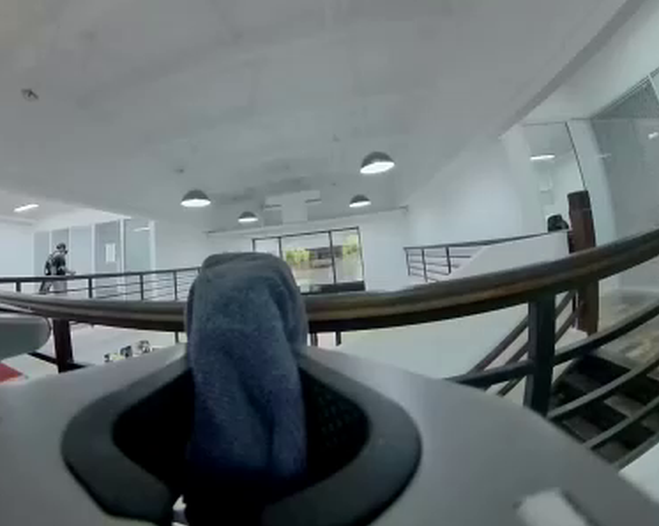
1. Camera distance of point column 294, row 69?
2.83 meters
2. I'd like to know how much farther point column 378, row 92 is than point column 23, row 191 from where the camera is.
1.73 meters
3. Looking at this photo, is point column 317, row 247 farther from the camera than point column 352, row 83?
yes
4. How far does the camera sit from point column 290, row 127?
4.09 meters
5. Please tell me the depth of point column 90, row 350 as seen from the camera.
2.87 meters
